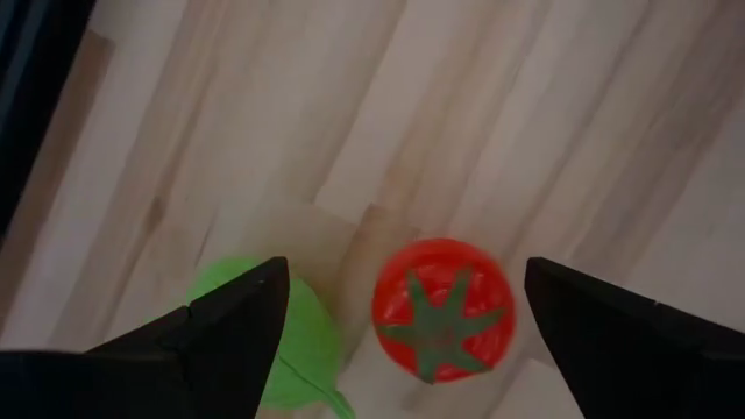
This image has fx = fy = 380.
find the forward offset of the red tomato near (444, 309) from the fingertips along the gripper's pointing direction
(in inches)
0.4
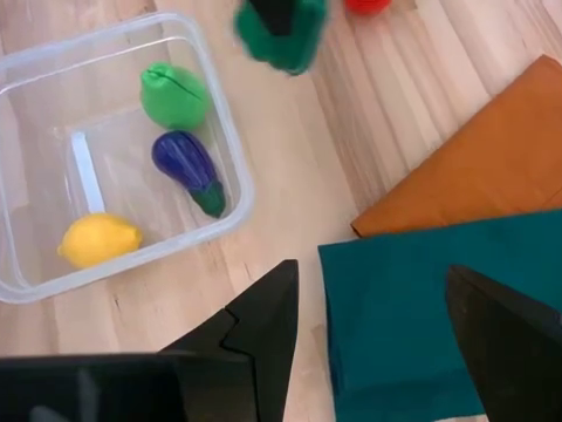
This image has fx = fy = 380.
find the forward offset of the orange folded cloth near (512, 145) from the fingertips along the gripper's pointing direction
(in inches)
8.5
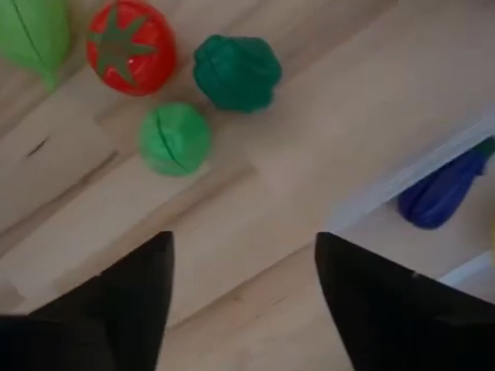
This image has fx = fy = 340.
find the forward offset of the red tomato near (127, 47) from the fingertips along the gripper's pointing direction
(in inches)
4.3
